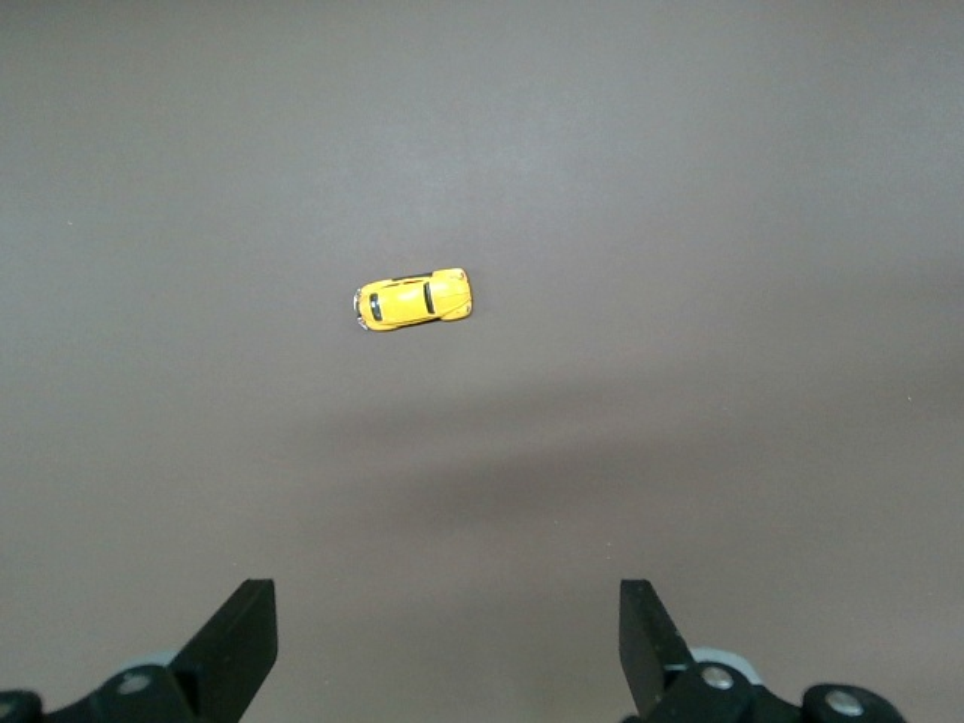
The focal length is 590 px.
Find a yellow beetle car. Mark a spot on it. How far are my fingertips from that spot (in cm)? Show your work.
Where the fingertips would meet: at (450, 588), depth ~ 16.4 cm
Yellow beetle car: at (399, 302), depth ~ 54.0 cm
Forward = object depth - fingertip depth = 54.0 - 16.4 = 37.6 cm
Right of the fingertips ~ -7.0 cm
Down from the fingertips ~ -12.3 cm
Straight-line distance = sqrt(forward**2 + right**2 + down**2) = sqrt(37.6**2 + (-7.0)**2 + (-12.3)**2) = 40.2 cm
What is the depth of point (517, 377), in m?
0.580
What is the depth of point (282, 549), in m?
0.607
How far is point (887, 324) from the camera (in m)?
0.576
